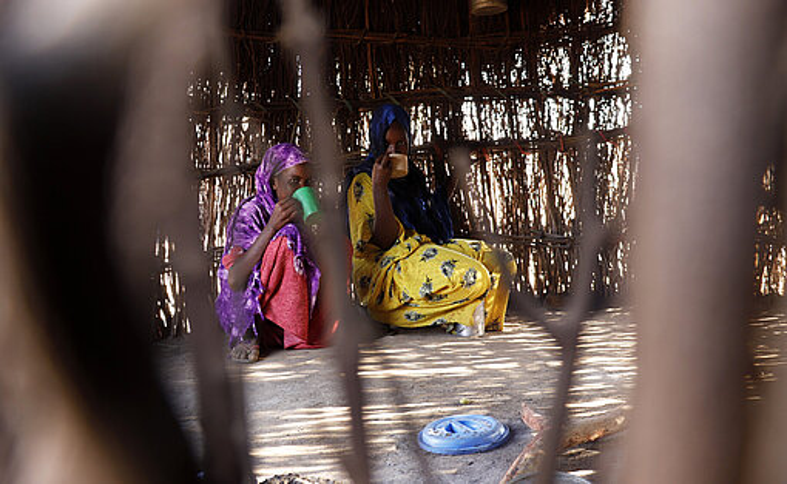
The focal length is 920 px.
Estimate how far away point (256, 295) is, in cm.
325.3
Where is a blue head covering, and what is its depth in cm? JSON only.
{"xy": [409, 185], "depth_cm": 374.6}
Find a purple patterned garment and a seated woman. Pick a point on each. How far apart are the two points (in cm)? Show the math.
Purple patterned garment: at (247, 235), depth ~ 329.8 cm
Seated woman: at (417, 244), depth ~ 355.8 cm
Offset across the image ~ 61.8 cm
Depth offset = 355.8 - 329.8 = 26.0 cm
Distance = sqrt(offset across the image**2 + depth offset**2) = sqrt(61.8**2 + 26.0**2) = 67.0 cm
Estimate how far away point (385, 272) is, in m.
3.52
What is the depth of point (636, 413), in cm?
128.1
